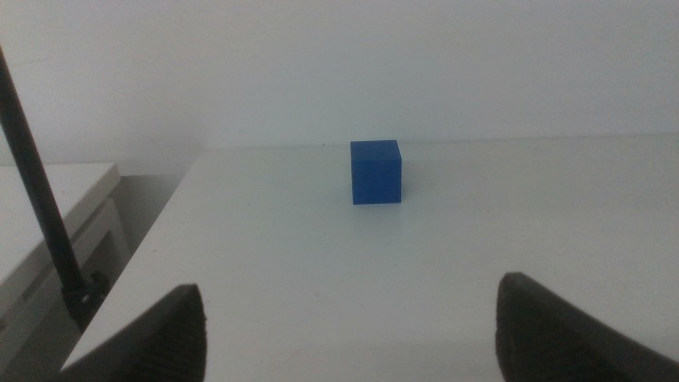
Question: From this photo, how wide is the blue cube (centimeters)?
Answer: 4.9 cm

Question: How far into the scene is the blue cube, counting from the camera (centimeters)?
Answer: 49.4 cm

